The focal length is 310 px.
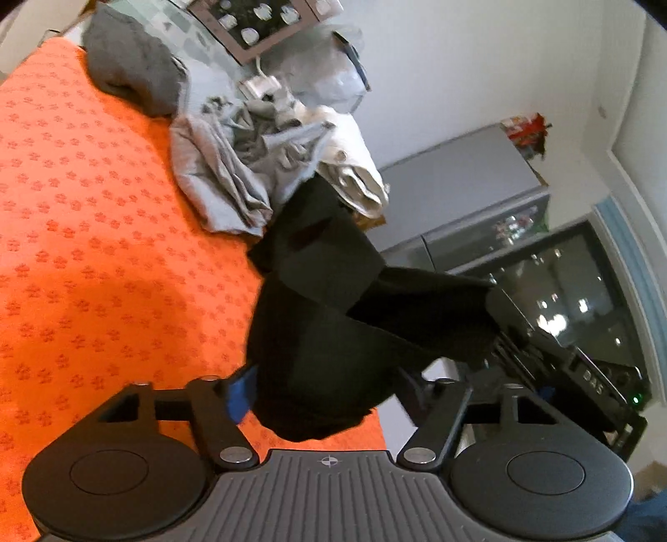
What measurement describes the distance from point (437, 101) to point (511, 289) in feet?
4.13

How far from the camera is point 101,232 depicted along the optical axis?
212 mm

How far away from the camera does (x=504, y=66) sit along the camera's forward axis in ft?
3.27

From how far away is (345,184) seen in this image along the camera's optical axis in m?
0.60

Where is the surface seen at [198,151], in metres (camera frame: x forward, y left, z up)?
(0.320, 0.155, 0.163)

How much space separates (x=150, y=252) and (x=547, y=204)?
1695 millimetres

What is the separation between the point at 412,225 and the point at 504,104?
875mm

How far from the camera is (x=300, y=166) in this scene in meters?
0.40

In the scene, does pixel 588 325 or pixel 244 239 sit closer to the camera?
pixel 244 239

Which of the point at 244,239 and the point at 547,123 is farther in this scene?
the point at 547,123

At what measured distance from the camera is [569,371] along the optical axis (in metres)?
0.14

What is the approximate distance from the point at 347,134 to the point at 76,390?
65.5cm

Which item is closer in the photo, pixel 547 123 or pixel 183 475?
pixel 183 475

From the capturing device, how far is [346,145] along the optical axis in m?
0.56

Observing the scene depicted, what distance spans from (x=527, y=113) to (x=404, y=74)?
0.83 meters

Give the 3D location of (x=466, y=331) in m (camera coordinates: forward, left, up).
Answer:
(0.185, -0.089, -0.028)

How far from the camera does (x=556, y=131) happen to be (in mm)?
1353

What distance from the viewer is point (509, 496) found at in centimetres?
4.2

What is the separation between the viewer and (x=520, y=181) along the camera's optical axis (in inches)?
49.18

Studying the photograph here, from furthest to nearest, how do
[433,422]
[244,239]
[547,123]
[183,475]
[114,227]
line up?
[547,123], [244,239], [114,227], [433,422], [183,475]

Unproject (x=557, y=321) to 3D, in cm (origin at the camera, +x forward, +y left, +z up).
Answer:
(159.8, -149.4, -21.2)

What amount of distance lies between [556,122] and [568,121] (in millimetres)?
119

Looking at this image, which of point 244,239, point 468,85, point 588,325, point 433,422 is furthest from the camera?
point 588,325
